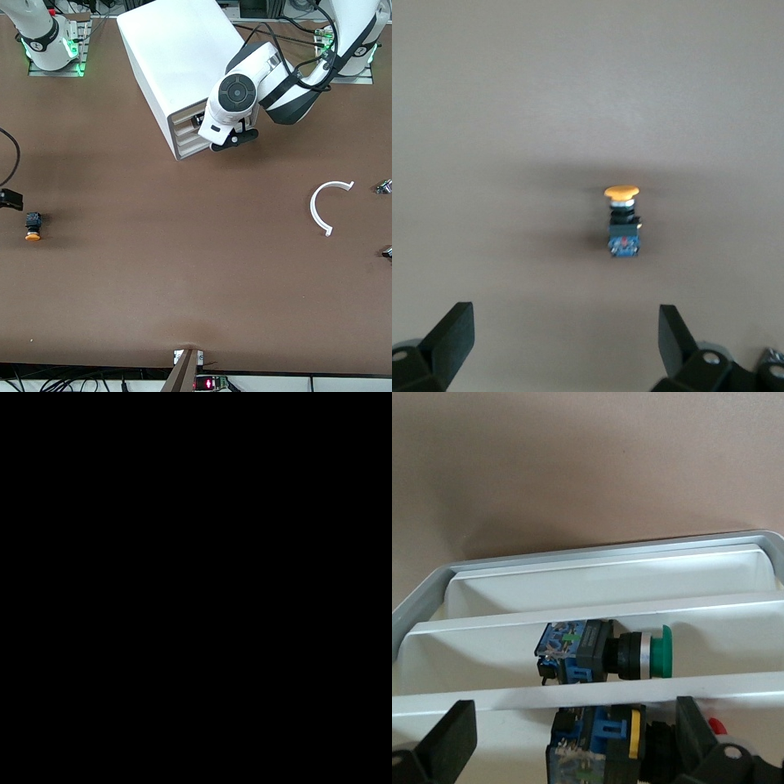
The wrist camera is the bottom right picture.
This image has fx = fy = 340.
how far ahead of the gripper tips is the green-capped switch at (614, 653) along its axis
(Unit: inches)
The green-capped switch at (614, 653) is 1.5 in ahead.
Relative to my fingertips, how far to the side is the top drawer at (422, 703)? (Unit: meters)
For the top drawer at (422, 703): 0.078 m left.
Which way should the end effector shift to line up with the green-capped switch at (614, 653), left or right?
Right for the green-capped switch at (614, 653).
